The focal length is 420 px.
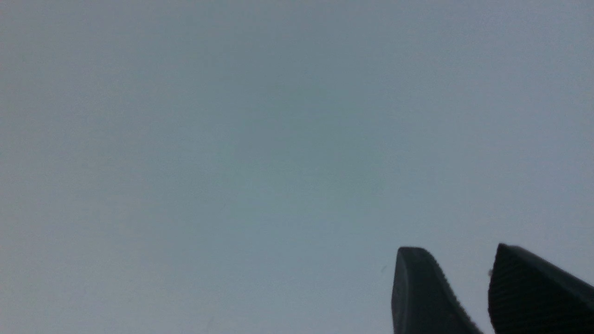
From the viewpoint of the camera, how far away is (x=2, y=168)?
26.1 centimetres

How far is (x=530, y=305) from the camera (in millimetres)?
97

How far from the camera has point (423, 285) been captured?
0.09 metres

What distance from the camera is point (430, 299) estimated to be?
90 mm

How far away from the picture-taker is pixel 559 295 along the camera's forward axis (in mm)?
94

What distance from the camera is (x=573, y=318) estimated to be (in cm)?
8.7
